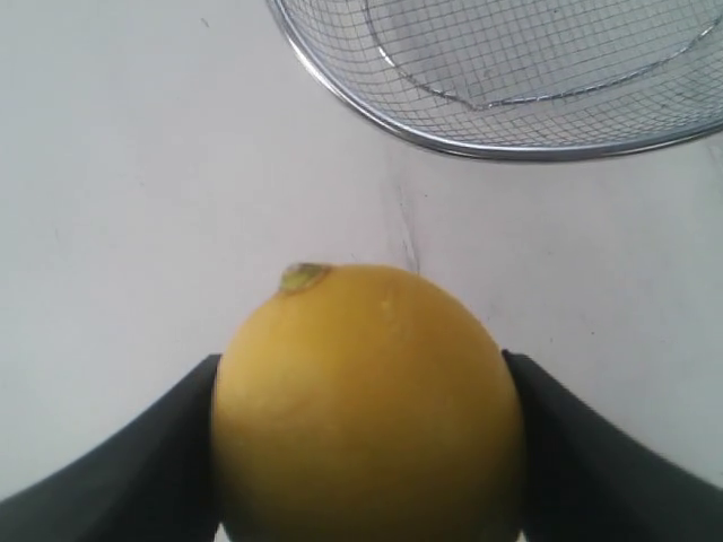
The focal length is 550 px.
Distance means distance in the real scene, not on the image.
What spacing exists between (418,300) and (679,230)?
0.25 metres

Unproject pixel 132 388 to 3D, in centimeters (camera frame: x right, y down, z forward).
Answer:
(-10.3, 6.5, 25.5)

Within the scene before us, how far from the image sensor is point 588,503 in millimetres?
74

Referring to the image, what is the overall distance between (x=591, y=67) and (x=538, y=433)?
0.24m

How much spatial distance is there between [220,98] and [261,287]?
96mm

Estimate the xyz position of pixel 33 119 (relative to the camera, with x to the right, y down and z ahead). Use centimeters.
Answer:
(-15.5, -6.0, 26.6)

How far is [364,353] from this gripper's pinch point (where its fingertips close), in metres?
0.04

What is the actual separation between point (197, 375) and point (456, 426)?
0.05 metres

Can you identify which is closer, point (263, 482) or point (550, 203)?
point (263, 482)

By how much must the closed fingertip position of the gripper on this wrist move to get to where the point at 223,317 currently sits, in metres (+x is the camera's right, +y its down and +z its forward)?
(-0.066, 0.002, 0.143)

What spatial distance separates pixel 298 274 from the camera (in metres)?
0.10

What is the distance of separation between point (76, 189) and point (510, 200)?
0.691 ft

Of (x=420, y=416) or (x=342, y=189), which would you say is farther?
(x=342, y=189)

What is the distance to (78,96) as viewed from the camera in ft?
0.89

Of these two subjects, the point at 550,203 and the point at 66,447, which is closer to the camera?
the point at 66,447

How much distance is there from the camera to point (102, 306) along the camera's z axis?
10.17 inches

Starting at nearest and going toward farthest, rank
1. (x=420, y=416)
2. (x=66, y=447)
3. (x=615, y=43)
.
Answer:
(x=420, y=416) → (x=66, y=447) → (x=615, y=43)

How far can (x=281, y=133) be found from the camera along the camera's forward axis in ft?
0.91

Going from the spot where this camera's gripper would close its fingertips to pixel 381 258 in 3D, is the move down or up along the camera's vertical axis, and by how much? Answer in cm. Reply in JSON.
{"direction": "up", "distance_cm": 2.6}

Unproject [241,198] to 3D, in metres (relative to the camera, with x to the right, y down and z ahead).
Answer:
(-0.058, -0.023, 0.272)

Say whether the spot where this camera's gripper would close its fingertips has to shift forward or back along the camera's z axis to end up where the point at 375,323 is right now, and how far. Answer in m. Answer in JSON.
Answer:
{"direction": "back", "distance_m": 0.035}

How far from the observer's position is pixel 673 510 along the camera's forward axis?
0.07 m

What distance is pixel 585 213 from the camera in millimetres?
285

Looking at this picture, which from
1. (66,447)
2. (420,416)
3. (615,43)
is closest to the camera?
(420,416)

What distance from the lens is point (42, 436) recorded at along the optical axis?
0.25m

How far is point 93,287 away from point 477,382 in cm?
22.4

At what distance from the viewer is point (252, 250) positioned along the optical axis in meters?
0.27
